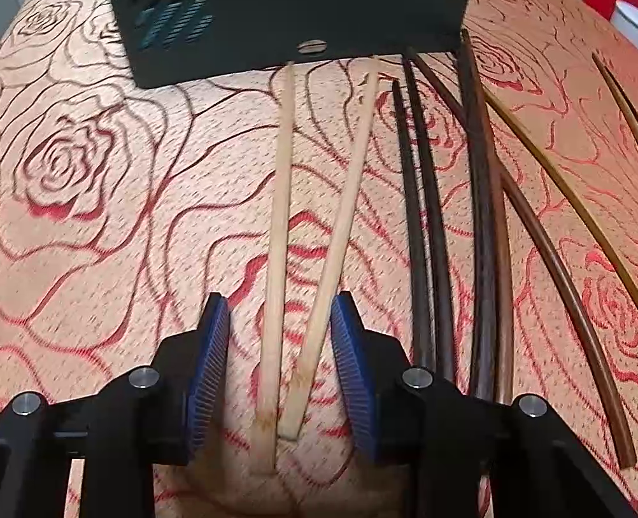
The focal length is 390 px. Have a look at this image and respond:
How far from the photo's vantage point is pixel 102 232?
14.3cm

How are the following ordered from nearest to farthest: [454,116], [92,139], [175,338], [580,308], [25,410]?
[25,410]
[175,338]
[580,308]
[92,139]
[454,116]

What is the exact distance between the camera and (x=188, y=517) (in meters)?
0.10

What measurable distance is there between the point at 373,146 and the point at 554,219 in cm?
9.5

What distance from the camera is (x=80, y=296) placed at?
0.13 m

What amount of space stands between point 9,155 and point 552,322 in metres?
0.28

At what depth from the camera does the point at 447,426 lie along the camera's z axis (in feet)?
0.23

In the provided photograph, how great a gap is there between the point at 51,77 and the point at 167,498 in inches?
10.04

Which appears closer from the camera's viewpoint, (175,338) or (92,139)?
(175,338)

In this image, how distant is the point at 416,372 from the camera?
8.7cm

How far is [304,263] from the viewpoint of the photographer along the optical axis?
14.4 cm

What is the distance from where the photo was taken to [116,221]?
0.481 feet

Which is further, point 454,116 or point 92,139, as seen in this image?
point 454,116

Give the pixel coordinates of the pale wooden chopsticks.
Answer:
(337, 247)

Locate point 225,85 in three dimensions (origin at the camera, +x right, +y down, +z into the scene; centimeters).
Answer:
(-4.9, -9.3, 19.3)

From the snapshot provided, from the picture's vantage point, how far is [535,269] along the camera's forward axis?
0.15 metres

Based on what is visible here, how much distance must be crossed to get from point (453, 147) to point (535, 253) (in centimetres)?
6.5

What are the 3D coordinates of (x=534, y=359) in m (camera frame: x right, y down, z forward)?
(0.082, 0.040, 0.129)
